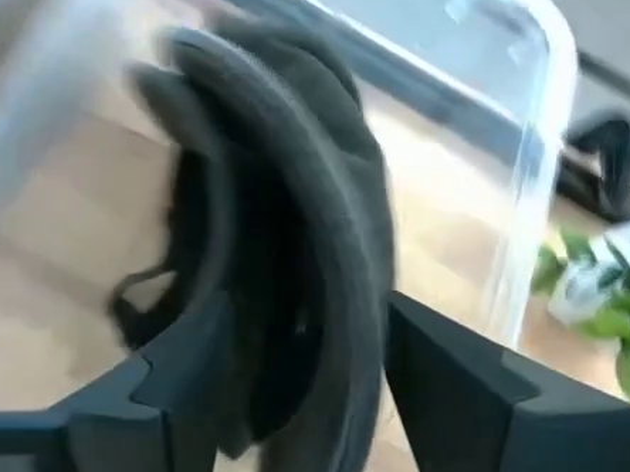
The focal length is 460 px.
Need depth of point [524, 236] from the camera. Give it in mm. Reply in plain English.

Point [524, 236] sits about 345 mm away.

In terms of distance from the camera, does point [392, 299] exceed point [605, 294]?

no

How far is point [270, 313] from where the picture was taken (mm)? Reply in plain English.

I'd estimate 127 mm.

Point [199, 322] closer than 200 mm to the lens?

yes

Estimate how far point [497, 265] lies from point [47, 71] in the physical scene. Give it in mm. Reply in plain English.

Just about 338 mm.

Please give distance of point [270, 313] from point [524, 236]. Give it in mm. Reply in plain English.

Approximately 271 mm.

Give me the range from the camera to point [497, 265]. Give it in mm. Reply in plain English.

I'd estimate 338 mm.

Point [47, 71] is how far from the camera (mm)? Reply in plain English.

The depth is 296 mm.

